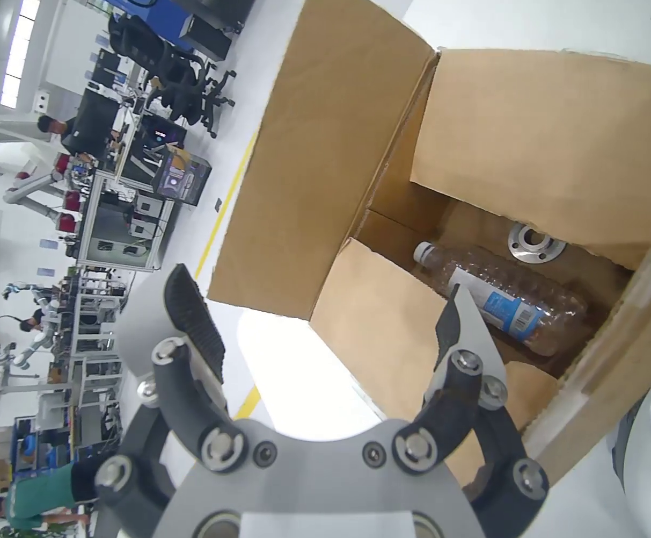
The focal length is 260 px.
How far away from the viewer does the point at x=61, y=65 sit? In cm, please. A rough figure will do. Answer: Around 415 cm.
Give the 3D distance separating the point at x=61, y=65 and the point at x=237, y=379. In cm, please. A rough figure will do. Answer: Around 664 cm.
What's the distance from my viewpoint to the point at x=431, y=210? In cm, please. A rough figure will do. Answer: Around 32 cm.
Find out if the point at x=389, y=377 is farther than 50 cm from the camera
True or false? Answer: False.
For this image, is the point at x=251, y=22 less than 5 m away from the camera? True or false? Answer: True.
